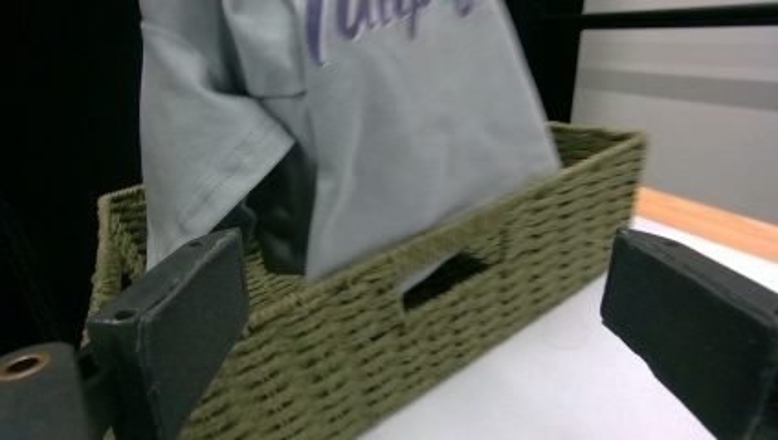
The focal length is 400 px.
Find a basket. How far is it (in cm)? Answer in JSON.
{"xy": [367, 321], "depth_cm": 21.6}
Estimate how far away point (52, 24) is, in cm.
63.0
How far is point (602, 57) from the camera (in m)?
1.44
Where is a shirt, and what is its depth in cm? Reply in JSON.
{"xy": [386, 118], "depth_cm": 19.4}
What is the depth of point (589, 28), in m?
1.17
